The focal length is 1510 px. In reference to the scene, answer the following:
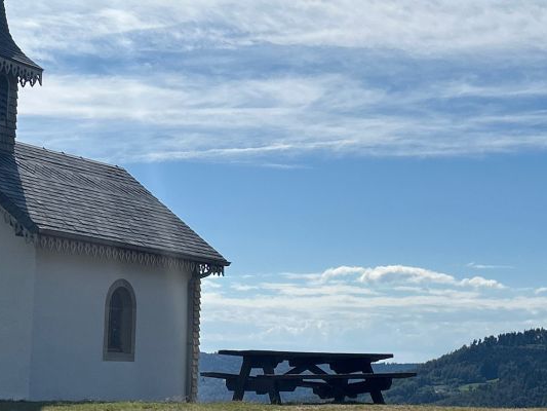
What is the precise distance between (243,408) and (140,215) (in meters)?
9.06

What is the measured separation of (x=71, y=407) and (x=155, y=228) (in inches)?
312

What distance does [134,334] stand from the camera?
30.0m

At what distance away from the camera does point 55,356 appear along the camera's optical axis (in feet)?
90.5

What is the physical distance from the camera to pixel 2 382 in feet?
88.8

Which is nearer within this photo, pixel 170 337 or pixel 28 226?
pixel 28 226

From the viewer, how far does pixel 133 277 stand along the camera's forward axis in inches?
1185

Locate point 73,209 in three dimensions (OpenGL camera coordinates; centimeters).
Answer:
(-381, -7, -2859)

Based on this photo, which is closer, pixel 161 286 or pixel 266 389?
pixel 266 389

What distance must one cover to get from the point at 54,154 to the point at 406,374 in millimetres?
9995

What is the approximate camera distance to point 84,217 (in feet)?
93.6

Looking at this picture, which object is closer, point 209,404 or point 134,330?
point 209,404

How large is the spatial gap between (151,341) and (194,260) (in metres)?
2.17

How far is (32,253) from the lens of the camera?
2675 centimetres

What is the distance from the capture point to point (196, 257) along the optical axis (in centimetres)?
3180

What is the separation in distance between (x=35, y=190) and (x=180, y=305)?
5241 mm

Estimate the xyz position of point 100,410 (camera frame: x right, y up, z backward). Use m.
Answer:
(-2.64, -3.11, -22.88)

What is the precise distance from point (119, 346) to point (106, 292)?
1.41 m

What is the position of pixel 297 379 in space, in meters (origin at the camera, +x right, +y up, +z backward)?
(0.39, -2.98, -25.93)

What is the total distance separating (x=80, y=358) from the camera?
93.1ft

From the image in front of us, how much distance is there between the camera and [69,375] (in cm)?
2803
